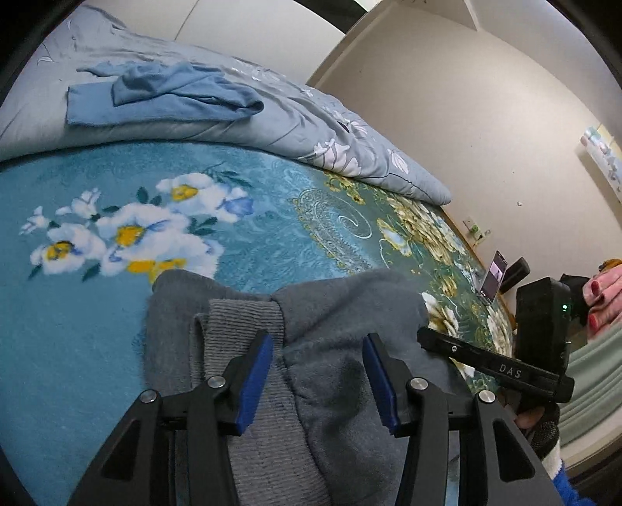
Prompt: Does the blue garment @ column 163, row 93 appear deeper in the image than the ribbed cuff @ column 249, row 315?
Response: Yes

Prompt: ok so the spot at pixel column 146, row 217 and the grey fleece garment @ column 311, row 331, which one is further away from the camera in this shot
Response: The spot at pixel column 146, row 217

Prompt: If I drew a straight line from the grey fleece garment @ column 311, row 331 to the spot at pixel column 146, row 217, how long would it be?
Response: 0.161 m

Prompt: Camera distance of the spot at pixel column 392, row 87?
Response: 1.912 m

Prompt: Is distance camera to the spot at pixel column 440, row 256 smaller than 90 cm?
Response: Yes

